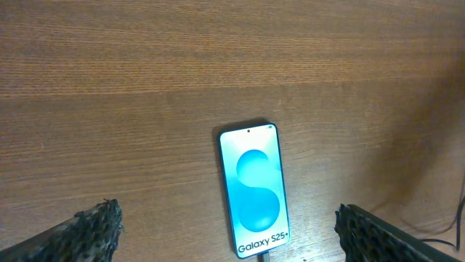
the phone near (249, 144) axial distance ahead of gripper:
177 mm.
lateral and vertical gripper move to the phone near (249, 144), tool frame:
Right 20 mm / down 67 mm.
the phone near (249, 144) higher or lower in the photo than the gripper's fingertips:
Higher.
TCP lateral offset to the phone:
Right 20 mm.
